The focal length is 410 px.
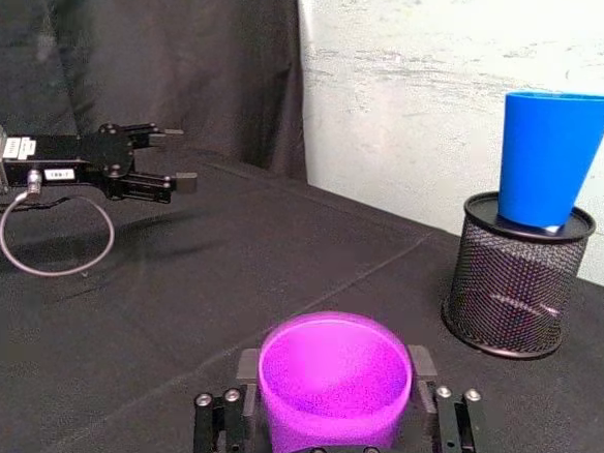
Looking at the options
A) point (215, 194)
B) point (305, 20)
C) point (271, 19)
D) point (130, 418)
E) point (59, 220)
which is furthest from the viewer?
point (305, 20)

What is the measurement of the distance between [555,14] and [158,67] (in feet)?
2.227

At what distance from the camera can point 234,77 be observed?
2.880 ft

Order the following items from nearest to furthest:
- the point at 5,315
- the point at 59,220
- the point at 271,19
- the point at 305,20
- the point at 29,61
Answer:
the point at 5,315 < the point at 59,220 < the point at 29,61 < the point at 271,19 < the point at 305,20

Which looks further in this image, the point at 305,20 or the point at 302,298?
the point at 305,20

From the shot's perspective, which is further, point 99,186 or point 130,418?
point 99,186

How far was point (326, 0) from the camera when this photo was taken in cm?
88.4

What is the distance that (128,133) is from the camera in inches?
15.69

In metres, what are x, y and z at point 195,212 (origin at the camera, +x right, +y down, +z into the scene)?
(-0.141, -0.019, 0.544)

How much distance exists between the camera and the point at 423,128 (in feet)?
2.563

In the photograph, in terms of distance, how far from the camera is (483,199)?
0.321 m

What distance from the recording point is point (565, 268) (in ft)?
0.855

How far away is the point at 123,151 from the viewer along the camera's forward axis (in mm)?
364

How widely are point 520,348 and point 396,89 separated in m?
0.630

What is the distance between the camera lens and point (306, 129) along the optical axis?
1045 millimetres

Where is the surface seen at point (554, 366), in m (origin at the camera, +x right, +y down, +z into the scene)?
(0.176, 0.098, 0.280)

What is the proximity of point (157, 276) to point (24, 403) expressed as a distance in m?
0.158

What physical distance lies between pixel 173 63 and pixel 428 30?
1.608 ft

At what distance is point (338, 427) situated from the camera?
135mm

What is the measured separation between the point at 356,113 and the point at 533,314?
0.702 metres

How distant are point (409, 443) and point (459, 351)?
0.102 metres

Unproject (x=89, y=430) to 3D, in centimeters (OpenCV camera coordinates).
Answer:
(-12.3, 11.9, 23.4)

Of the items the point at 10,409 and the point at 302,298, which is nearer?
the point at 10,409
